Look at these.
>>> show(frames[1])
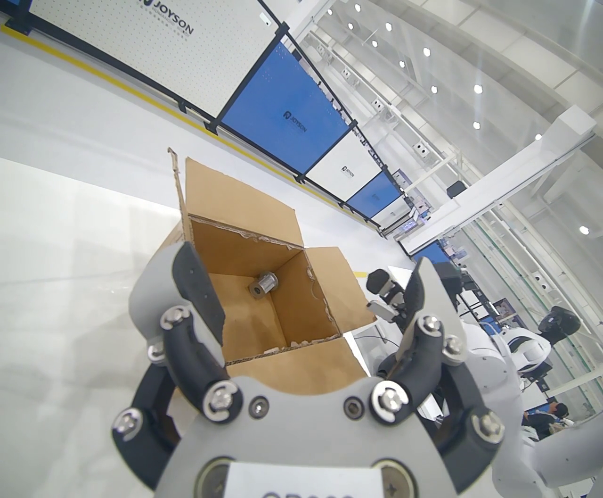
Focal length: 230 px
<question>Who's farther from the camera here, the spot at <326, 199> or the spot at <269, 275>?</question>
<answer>spot at <326, 199></answer>
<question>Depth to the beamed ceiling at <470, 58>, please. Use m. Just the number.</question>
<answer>4.26</answer>
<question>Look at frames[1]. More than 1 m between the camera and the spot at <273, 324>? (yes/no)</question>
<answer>No.</answer>
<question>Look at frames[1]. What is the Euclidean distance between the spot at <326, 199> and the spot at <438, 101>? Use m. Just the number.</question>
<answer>4.56</answer>
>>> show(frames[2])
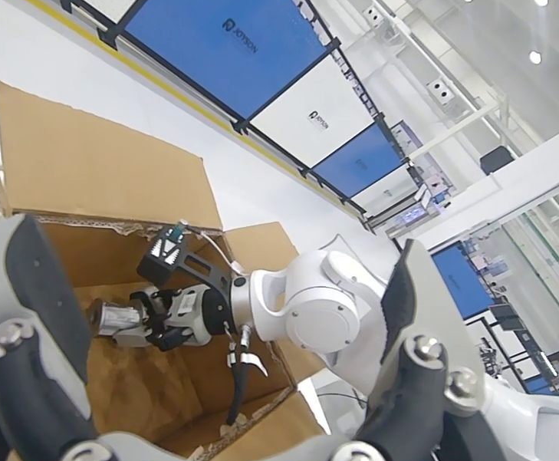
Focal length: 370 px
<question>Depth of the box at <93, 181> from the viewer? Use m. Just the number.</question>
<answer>0.34</answer>
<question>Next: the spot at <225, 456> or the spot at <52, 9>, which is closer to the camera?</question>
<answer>spot at <225, 456></answer>
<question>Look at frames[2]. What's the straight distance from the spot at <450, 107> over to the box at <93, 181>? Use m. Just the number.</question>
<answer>6.67</answer>
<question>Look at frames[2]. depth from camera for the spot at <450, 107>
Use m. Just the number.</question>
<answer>6.08</answer>
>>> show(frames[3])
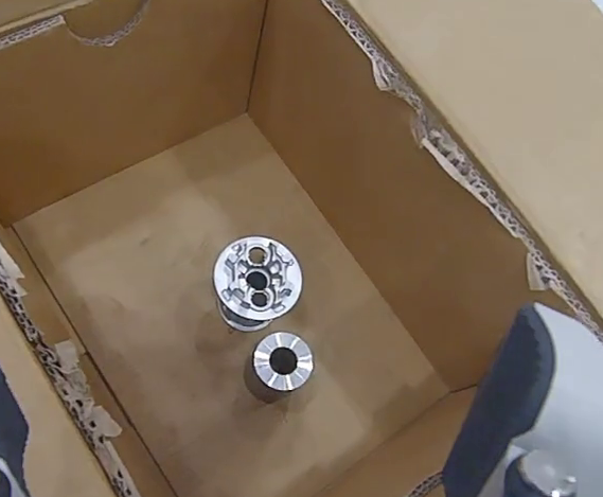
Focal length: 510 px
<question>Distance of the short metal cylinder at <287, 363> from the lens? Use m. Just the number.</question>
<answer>0.32</answer>
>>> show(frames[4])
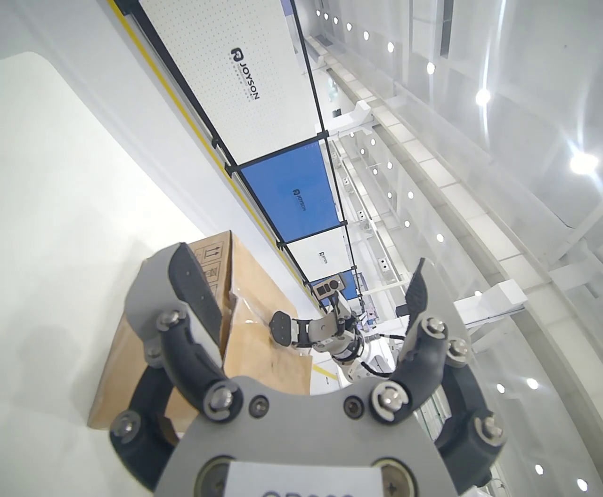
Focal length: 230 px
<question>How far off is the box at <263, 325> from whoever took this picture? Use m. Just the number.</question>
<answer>0.36</answer>
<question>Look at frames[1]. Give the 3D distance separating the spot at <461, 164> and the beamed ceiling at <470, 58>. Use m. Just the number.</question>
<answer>2.30</answer>
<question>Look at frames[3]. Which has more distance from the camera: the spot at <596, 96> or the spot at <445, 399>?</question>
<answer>spot at <445, 399></answer>
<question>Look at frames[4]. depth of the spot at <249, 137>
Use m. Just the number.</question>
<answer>2.23</answer>
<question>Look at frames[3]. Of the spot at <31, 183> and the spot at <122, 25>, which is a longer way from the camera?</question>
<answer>spot at <31, 183></answer>
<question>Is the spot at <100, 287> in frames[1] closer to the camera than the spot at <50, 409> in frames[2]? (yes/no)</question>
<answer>No.</answer>
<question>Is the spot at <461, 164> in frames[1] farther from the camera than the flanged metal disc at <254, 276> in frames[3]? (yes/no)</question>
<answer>Yes.</answer>
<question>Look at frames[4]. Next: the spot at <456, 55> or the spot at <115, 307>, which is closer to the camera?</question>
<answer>spot at <115, 307></answer>
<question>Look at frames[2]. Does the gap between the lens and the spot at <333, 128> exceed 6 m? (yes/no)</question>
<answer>No.</answer>
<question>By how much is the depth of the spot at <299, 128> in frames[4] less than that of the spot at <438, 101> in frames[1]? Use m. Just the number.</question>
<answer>3.30</answer>
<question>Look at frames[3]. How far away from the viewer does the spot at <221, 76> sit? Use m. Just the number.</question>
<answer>0.39</answer>
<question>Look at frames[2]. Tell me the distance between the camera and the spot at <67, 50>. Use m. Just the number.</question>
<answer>1.78</answer>
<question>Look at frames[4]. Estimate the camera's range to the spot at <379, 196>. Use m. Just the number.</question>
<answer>7.32</answer>
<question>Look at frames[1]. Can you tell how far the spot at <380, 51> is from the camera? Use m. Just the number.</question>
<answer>5.36</answer>
